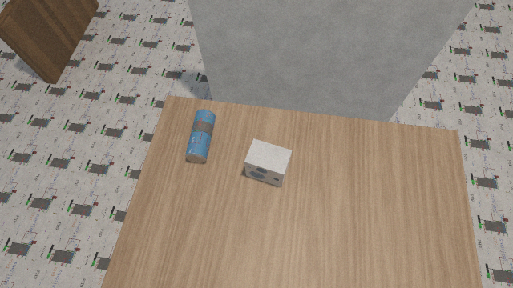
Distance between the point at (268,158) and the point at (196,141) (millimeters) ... 189 millimetres
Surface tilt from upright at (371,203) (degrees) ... 90°
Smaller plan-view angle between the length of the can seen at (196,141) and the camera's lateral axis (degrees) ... 83°
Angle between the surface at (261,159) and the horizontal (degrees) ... 0°
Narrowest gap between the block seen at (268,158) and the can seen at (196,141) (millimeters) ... 104 millimetres
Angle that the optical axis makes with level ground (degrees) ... 64°
